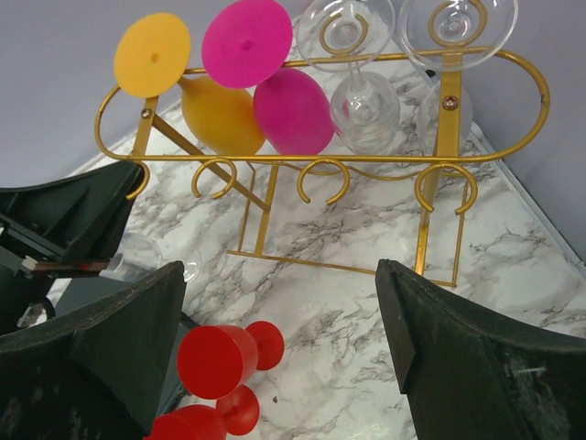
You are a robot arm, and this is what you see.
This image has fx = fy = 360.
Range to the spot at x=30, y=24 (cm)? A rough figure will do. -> 49cm
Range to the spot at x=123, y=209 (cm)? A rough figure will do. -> 28cm
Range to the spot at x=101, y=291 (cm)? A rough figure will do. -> 62cm
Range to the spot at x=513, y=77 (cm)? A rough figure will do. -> 42cm
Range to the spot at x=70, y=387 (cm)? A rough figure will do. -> 7cm
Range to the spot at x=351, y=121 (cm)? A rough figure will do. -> 34cm
